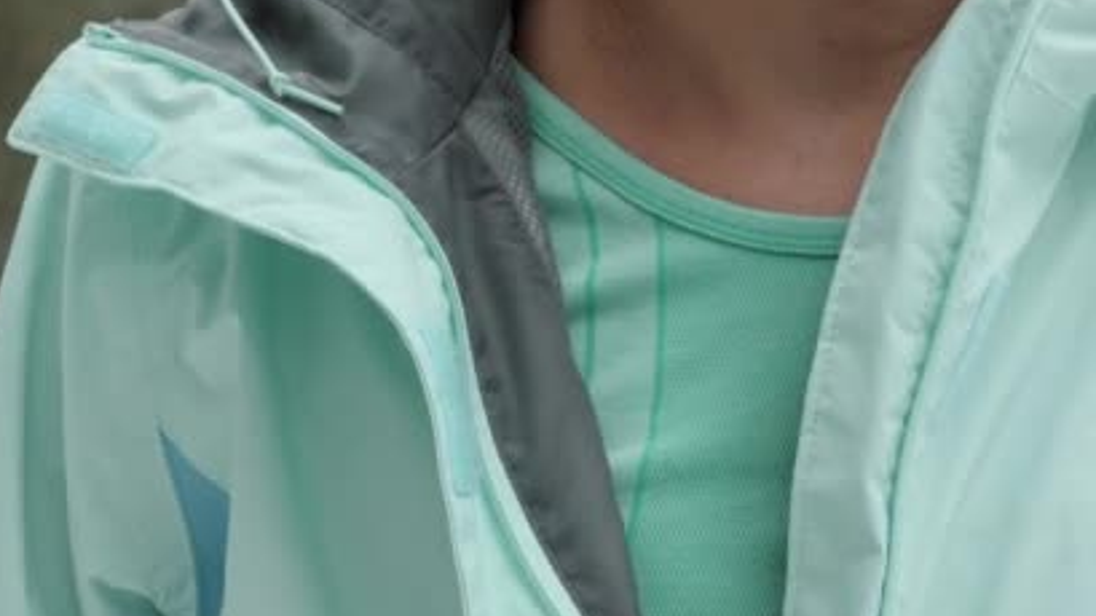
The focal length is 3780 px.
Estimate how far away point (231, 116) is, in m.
1.50
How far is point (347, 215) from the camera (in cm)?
146.8
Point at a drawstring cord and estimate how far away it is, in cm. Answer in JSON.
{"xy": [261, 52], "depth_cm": 152.3}
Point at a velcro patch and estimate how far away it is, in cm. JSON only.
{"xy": [81, 132], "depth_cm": 150.7}
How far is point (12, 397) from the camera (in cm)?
155.8
